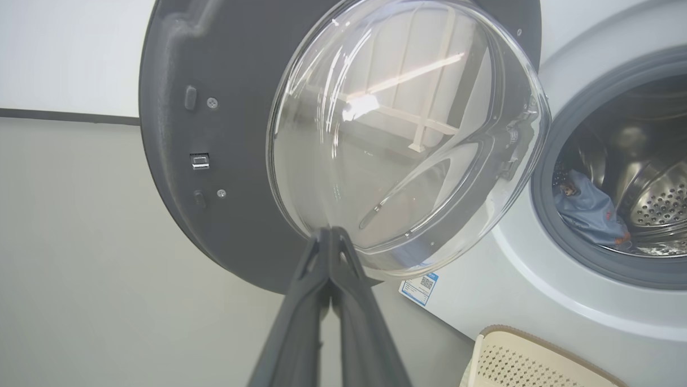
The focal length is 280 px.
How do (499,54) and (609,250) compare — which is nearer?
(499,54)

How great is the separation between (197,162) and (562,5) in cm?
46.1

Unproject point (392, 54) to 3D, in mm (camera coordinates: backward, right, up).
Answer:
(-194, 36, 100)

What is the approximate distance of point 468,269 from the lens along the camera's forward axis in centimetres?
54.9

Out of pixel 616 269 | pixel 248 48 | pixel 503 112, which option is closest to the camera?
pixel 248 48

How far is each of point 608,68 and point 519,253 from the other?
30.8 centimetres

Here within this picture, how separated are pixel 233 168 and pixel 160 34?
0.323ft

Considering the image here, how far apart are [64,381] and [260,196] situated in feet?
1.66

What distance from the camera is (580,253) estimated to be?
1.430 ft

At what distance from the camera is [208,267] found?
66.5 cm

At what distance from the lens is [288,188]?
0.794 feet

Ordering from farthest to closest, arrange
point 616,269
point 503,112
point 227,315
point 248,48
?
point 227,315
point 616,269
point 503,112
point 248,48

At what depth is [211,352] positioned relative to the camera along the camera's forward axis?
0.50 metres

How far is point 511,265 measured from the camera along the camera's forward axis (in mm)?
491

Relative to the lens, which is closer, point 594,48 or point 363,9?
point 363,9

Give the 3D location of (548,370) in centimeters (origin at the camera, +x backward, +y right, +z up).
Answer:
(-48.8, 36.6, -31.6)

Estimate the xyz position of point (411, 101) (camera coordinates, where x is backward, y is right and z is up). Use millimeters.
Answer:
(-213, 53, 71)

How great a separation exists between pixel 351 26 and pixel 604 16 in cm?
34.6

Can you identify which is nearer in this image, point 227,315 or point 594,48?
point 594,48

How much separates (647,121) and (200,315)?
1011 millimetres

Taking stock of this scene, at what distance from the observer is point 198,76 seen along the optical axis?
17.3 cm

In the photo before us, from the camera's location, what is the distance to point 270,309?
60.1 centimetres

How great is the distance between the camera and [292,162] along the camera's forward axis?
0.22m
